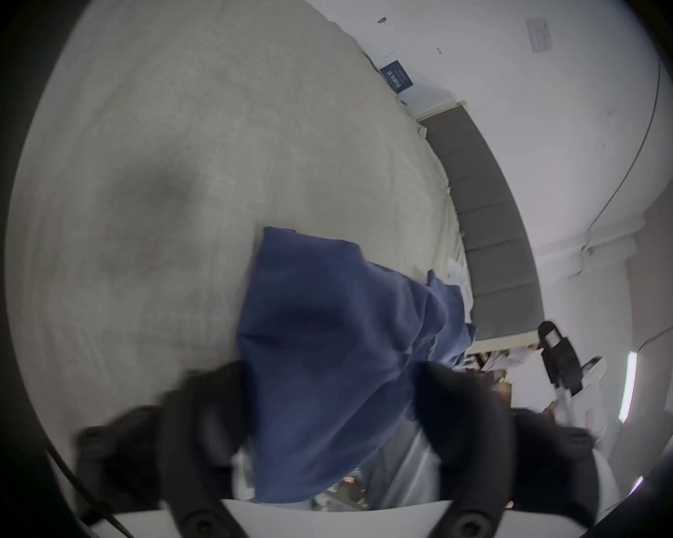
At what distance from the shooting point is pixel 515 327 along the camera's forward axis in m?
0.543

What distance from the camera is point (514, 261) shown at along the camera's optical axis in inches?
23.32

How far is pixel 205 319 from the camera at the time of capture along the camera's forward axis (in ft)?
0.299

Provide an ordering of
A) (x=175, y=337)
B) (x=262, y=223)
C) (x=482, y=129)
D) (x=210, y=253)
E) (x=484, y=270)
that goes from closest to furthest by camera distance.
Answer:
(x=175, y=337), (x=210, y=253), (x=262, y=223), (x=484, y=270), (x=482, y=129)

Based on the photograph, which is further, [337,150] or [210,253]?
[337,150]

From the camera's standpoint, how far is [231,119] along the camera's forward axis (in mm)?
114

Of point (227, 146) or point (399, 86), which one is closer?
point (227, 146)

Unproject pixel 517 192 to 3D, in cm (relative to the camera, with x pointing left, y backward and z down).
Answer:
(-180.3, -158.9, -75.9)

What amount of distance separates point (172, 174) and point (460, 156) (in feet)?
3.438

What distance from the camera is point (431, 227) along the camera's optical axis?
49.7 cm

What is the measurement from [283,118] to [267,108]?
0.018 metres

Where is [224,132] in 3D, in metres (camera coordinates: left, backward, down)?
(0.072, -0.110, -0.087)

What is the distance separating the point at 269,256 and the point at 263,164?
0.221 feet

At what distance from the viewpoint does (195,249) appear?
9.2 cm

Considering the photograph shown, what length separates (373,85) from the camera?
0.441 m

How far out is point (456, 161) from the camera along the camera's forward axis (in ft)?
2.609

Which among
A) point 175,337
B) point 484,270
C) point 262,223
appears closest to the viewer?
point 175,337

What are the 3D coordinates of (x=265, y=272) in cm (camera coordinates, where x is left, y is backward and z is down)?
(3.9, -11.6, 0.2)

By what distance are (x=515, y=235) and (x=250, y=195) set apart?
0.845 metres

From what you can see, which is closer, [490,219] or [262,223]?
[262,223]

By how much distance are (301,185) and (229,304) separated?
10.7 cm

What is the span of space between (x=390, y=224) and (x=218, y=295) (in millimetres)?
249

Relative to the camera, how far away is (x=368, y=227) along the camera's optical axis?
240 mm
